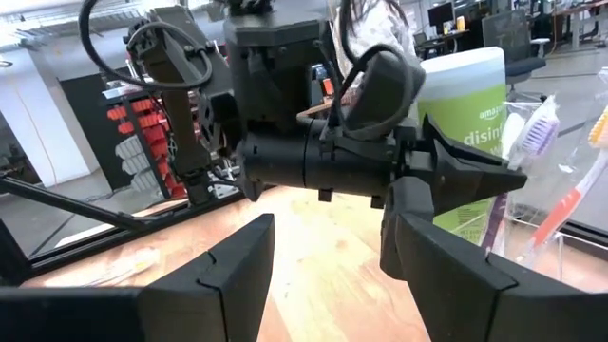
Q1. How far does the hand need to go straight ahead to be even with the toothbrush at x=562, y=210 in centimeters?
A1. 9.9 centimeters.

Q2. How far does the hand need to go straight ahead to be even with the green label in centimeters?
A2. 18.9 centimeters.

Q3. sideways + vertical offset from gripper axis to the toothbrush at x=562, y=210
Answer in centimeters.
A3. Right 17.3 centimeters, down 4.6 centimeters.

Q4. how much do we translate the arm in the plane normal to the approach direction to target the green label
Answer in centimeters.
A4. Right 14.2 centimeters, up 0.5 centimeters.

